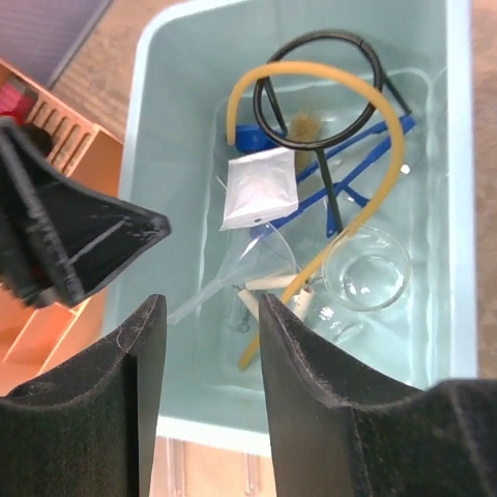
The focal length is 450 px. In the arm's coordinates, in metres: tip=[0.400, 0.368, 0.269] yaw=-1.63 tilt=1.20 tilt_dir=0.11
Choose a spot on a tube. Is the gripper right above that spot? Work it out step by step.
Tube: at (316, 69)
Going straight down, the gripper lands at: (336, 347)
Offset right in the picture ≈ 0.024 m (as if seen from straight overhead; perspective puts the point's pixel left of the landing spot)
Offset up in the picture ≈ 0.152 m
Picture right, in the arm's axes = (cos(yaw), sin(yaw)) = (cos(-1.63), sin(-1.63)) = (-0.059, -0.998)
Picture up, in the arm's axes = (-sin(yaw), cos(yaw)) = (0.998, -0.059)
Move = offset right · picture right + offset up · picture up = 0.024 · (-0.059, -0.998) + 0.152 · (0.998, -0.059) = (0.150, -0.033) m
Goal = tip + move = (0.400, 0.368) + (0.150, -0.033) = (0.550, 0.335) m
Length of the move = √(0.150² + (-0.033)²) = 0.154 m
Lined up (within 0.02 m)? 0.154 ≥ 0.02, so no
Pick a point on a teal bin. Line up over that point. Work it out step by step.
Teal bin: at (209, 38)
Going straight down, the gripper lands at: (336, 347)
Offset right in the picture ≈ -0.055 m
Offset up in the picture ≈ 0.218 m
Picture right, in the arm's axes = (cos(yaw), sin(yaw)) = (cos(-1.63), sin(-1.63)) = (-0.059, -0.998)
Picture up, in the arm's axes = (-sin(yaw), cos(yaw)) = (0.998, -0.059)
Move = offset right · picture right + offset up · picture up = -0.055 · (-0.059, -0.998) + 0.218 · (0.998, -0.059) = (0.221, 0.042) m
Goal = tip + move = (0.400, 0.368) + (0.221, 0.042) = (0.621, 0.410) m
Length of the move = √(0.221² + 0.042²) = 0.225 m
Lined up before moving (within 0.02 m)? 0.225 ≥ 0.02, so no
